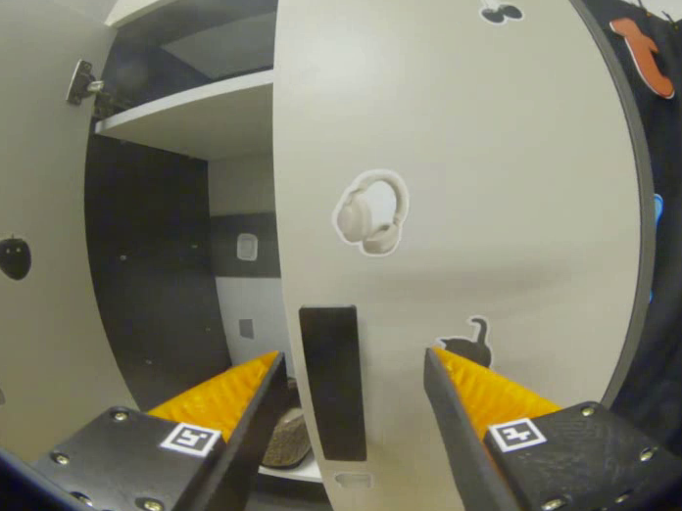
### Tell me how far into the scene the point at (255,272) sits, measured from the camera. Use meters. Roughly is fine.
0.52 m.

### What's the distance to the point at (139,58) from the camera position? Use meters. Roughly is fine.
0.27 m.

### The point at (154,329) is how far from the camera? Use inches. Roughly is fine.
14 in.

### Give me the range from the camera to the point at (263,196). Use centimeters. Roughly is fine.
50 cm.

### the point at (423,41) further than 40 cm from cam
Nope.

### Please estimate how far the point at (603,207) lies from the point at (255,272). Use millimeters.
493 mm.

